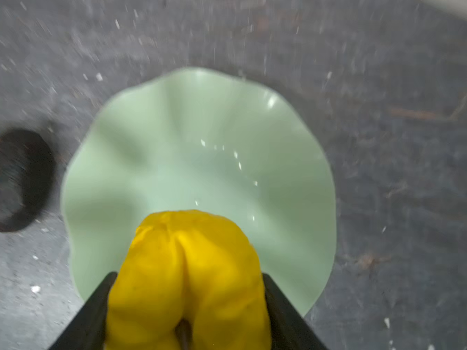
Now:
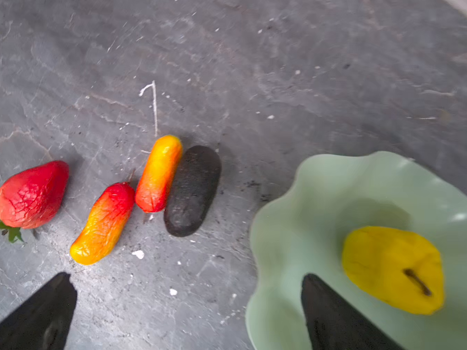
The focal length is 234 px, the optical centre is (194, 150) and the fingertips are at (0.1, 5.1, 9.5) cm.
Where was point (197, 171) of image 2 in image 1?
[2, 156]
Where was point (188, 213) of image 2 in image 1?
[5, 203]
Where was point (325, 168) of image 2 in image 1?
[132, 105]
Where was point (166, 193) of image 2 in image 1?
out of view
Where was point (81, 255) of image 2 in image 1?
out of view
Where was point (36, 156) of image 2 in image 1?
out of view
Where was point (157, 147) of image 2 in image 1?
out of view
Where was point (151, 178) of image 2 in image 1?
out of view
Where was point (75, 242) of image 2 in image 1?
out of view
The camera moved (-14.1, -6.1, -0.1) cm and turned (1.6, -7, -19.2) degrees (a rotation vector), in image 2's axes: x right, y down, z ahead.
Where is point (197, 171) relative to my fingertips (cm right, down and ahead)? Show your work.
Same point in image 1: (2, 156)
Lens distortion: small
With the camera's turn undone = (2, 156) rotated by (-1.6, 7, 19.2) degrees = (52, 108)
Parallax in x = 52 - 197 = -145 px
Pixels from centre = 52 - 194 = -142 px
Depth = (focal length * move right - pixels from centre * move ahead) / parallax = (234 * (-14.1) - (-142) * (-0.1)) / (-145) = (-3299.4 - 14.2) / (-145) = -3313.6 / (-145) = 22.9 cm
Right of the camera = (x - centre x) * depth / focal length = (197 - 194) * 22.9 / 234 = 0.3 cm
Down from the camera = (y - centre y) * depth / focal length = (171 - 150) * 22.9 / 234 = 2.1 cm
Offset = (right, down, depth) - fingertips = (0.3, 2.1, 22.9) - (0.1, 5.1, 9.5) = (0.2, -3.0, 13.4) cm
Would the fingertips close on that exact spot? no
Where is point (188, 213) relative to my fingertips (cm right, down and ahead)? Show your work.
Same point in image 1: (5, 203)
Lens distortion: small
With the camera's turn undone = (5, 203) rotated by (-1.6, 7, 19.2) degrees = (40, 150)
Parallax in x = 40 - 188 = -148 px
Pixels from centre = 40 - 194 = -154 px
Depth = (focal length * move right - pixels from centre * move ahead) / parallax = (234 * (-14.1) - (-154) * (-0.1)) / (-148) = (-3299.4 - 15.4) / (-148) = -3314.8 / (-148) = 22.4 cm
Right of the camera ≈ -0.6 cm
Down from the camera ≈ 5.6 cm
Offset = (right, down, depth) - fingertips = (-0.6, 5.6, 22.4) - (0.1, 5.1, 9.5) = (-0.7, 0.5, 12.9) cm
Would the fingertips close on that exact spot? no
